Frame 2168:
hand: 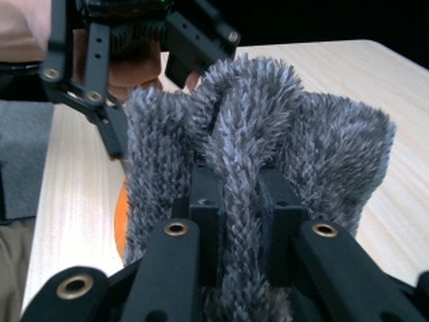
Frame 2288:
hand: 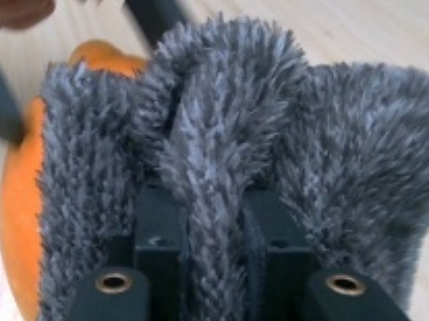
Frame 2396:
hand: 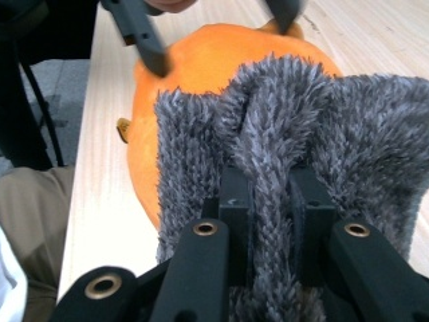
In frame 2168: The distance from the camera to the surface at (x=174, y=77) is 9 in.
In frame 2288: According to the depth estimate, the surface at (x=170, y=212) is 3 in from the camera.
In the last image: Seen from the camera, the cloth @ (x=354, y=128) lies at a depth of 3 in.
